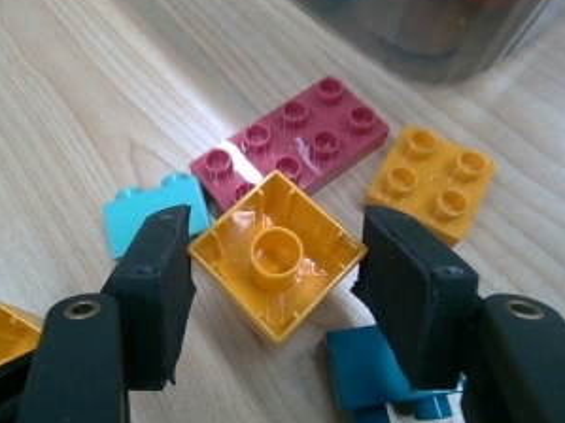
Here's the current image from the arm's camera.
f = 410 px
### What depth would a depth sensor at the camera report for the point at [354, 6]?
Somewhere near 15.6 centimeters.

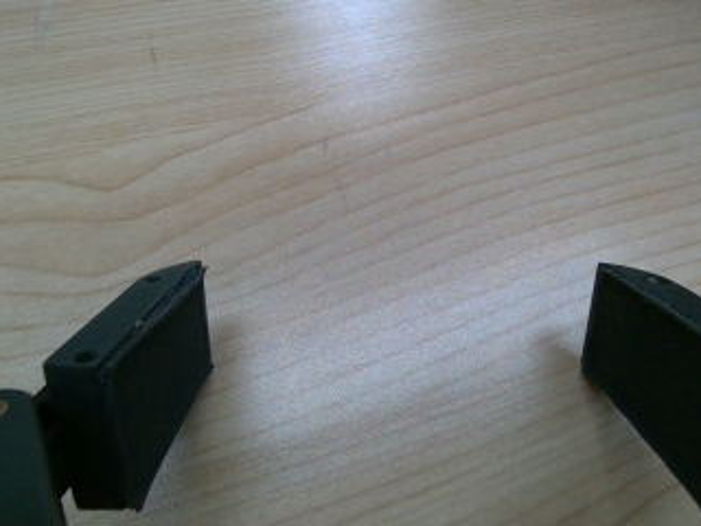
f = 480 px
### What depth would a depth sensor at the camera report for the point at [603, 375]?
Somewhere near 9.5 centimeters.

